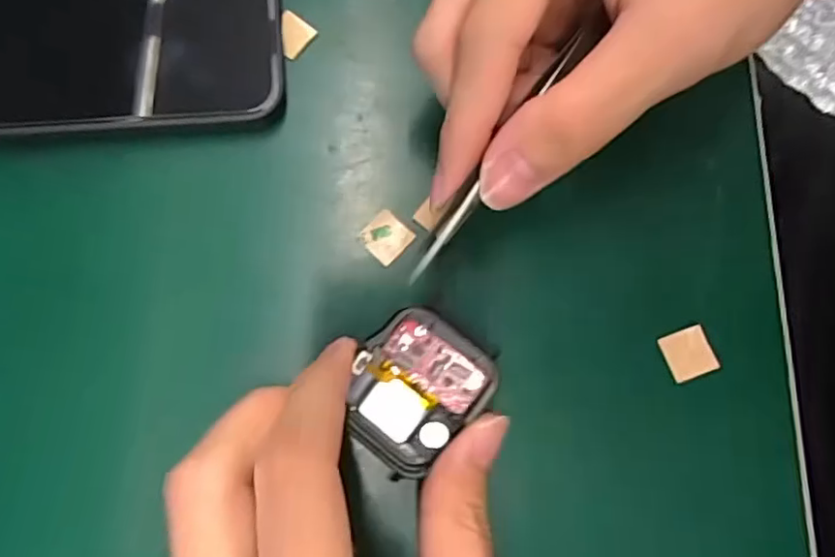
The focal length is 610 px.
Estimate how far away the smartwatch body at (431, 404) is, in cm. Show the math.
Opposite edges: (463, 334), (360, 444)
Real size: about 4.5 cm
Size in the image = sqrt((463 - 360)^2 + (444 - 334)^2) = 151 px
Depth = focal length * real size / size in the image = 610 * 4.5 / 151 = 18.2 cm
